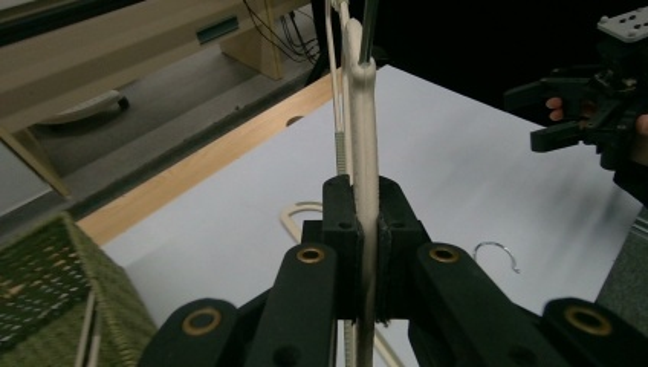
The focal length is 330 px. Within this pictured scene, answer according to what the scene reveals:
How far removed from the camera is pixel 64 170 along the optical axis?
148.1 centimetres

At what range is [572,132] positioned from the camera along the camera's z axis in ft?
1.031

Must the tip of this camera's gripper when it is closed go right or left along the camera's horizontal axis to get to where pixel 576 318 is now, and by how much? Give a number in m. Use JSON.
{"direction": "right", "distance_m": 0.031}

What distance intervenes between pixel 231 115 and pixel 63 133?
33.88 inches

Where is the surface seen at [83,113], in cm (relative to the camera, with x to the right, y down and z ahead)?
(-118.9, -34.4, 162.1)

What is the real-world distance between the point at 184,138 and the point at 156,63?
13.77 inches

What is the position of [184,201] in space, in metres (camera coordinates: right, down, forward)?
(-0.213, 0.026, 0.502)

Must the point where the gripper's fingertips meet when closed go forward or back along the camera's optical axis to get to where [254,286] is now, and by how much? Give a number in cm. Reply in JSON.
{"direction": "forward", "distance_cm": 28.7}

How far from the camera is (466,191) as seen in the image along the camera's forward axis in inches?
18.66

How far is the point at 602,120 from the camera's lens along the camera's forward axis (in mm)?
303

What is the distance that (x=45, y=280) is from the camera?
362mm

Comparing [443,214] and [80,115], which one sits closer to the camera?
[443,214]

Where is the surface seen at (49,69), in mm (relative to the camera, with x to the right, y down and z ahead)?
(-960, -399, 1149)

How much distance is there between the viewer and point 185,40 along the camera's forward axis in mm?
1415

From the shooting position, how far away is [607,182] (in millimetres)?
464

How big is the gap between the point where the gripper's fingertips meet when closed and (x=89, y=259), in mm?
309

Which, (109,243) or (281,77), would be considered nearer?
(109,243)

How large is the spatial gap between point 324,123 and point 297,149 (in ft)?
0.268

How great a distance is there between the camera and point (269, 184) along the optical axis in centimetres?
51.1

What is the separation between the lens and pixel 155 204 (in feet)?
1.725

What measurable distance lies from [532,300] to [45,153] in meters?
1.968

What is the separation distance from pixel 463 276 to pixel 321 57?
1.614 meters

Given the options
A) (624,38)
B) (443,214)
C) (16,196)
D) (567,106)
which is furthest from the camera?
(16,196)

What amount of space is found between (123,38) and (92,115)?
615 millimetres

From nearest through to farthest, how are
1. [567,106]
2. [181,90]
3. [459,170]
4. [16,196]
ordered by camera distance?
[567,106] → [459,170] → [16,196] → [181,90]

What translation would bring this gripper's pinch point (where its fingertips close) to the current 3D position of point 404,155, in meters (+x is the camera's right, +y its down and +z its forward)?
(0.118, -0.053, 0.420)

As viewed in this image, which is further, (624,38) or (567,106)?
(567,106)
